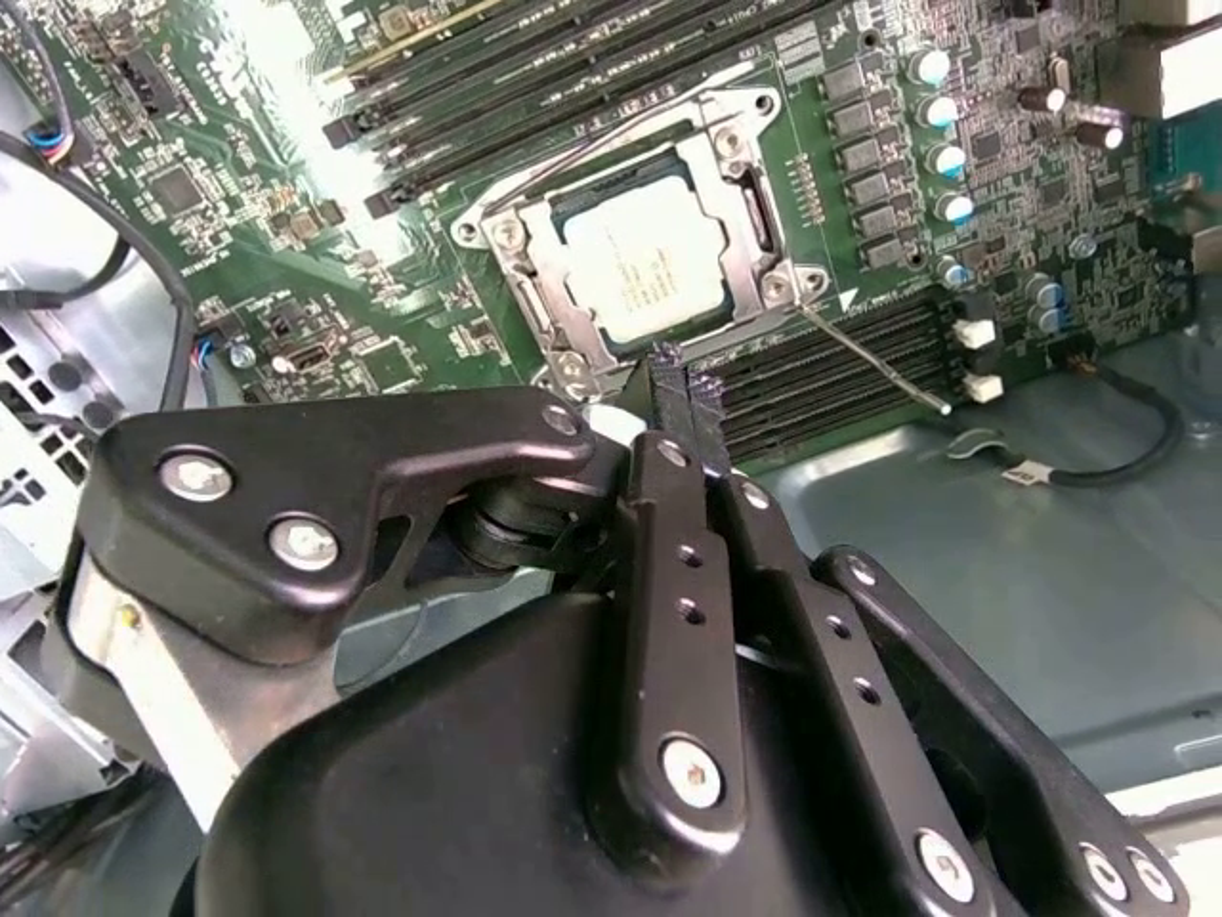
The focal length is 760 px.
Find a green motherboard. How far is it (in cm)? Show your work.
Location: (308, 151)
Endpoints: (149, 233), (1137, 233)
Span in pixels = 1137 - 149 = 988 px
Actual span ≈ 30.5 cm
Distance from the camera = focal length * actual span / span in pixels = 760 * 30.5 / 988 = 23.5 cm
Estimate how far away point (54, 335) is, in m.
0.26
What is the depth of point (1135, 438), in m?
0.22
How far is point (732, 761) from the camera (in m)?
0.07
